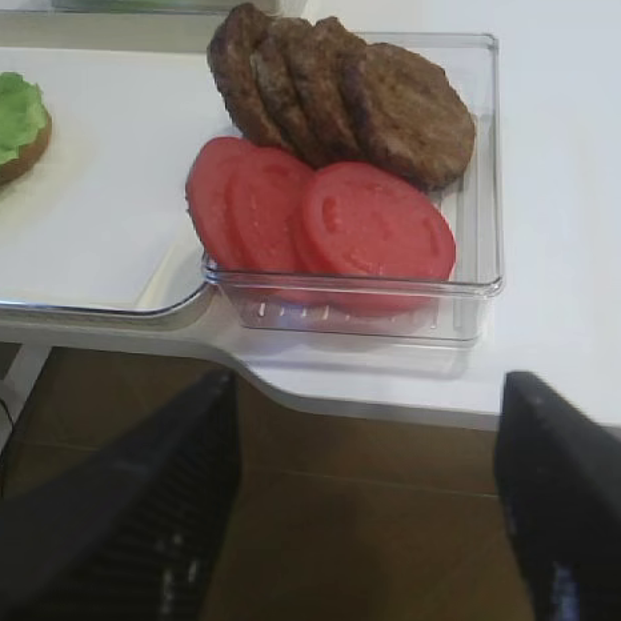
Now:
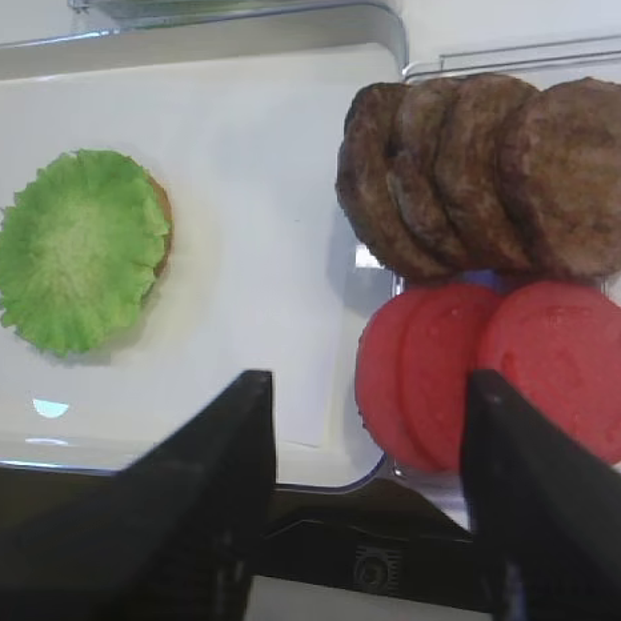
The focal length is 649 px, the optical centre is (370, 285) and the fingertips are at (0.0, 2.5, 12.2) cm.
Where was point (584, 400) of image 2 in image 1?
[391, 249]
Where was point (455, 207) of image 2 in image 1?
[301, 78]
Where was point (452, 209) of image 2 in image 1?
[299, 81]
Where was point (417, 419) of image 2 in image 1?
[241, 223]
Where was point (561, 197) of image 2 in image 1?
[388, 105]
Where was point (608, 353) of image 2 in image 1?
[415, 227]
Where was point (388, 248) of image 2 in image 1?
[242, 99]
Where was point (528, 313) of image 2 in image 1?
[351, 180]
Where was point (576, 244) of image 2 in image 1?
[396, 136]
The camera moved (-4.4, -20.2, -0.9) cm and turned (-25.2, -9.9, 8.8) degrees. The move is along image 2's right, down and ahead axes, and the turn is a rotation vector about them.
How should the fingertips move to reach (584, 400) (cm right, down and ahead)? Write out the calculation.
Match in image 1: (391, 249)
Lens distortion: small
Without the rotation = (391, 249) rotated by (25.2, 9.9, -8.8) degrees = (486, -83)
Shift in y = -83 - 400 = -483 px
Pixels from centre = -83 - 285 = -368 px
Depth = (focal length * move down - pixels from centre * move ahead) / shift = (649 * (-20.2) - (-368) * (-0.9)) / (-483) = (-13109.8 - 331.2) / (-483) = -13441 / (-483) = 27.8 cm
Right of the camera = (x - centre x) * depth / focal length = (584 - 370) * 27.8 / 649 = 9.2 cm
Down from the camera = (y - centre y) * depth / focal length = (400 - 285) * 27.8 / 649 = 4.9 cm
From the fingertips = (right, down, depth) - fingertips = (9.2, 4.9, 27.8) - (0.0, 2.5, 12.2) = (9.2, 2.4, 15.6) cm
Between the fingers? no
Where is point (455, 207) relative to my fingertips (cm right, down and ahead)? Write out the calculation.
Match in image 1: (301, 78)
Lens distortion: small
Without the rotation = (301, 78) rotated by (25.2, 9.9, -8.8) degrees = (345, -303)
Shift in y = -303 - 207 = -510 px
Pixels from centre = -303 - 285 = -588 px
Depth = (focal length * move down - pixels from centre * move ahead) / shift = (649 * (-20.2) - (-588) * (-0.9)) / (-510) = (-13109.8 - 529.2) / (-510) = -13639 / (-510) = 26.7 cm
Right of the camera = (x - centre x) * depth / focal length = (455 - 370) * 26.7 / 649 = 3.5 cm
Down from the camera = (y - centre y) * depth / focal length = (207 - 285) * 26.7 / 649 = -3.2 cm
From the fingertips = (right, down, depth) - fingertips = (3.5, -3.2, 26.7) - (0.0, 2.5, 12.2) = (3.5, -5.7, 14.5) cm
Between the fingers? no
